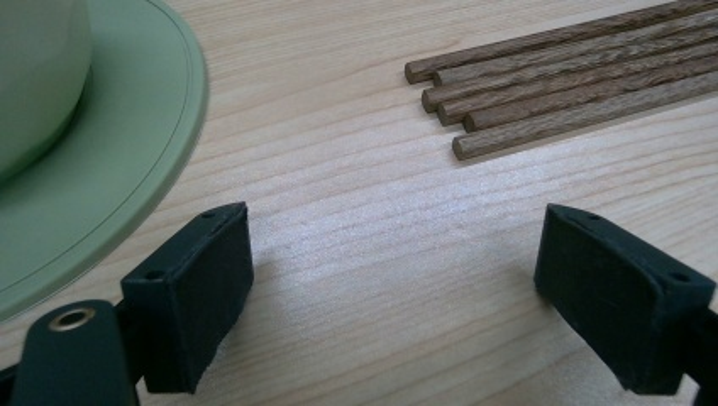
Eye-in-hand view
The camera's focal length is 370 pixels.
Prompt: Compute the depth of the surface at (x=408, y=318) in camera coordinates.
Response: 3.8 in.

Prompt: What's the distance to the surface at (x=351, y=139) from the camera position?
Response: 4.9 in.

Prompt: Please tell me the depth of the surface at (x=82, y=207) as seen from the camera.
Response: 4.2 in.

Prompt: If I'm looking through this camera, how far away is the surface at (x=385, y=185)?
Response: 4.6 in.

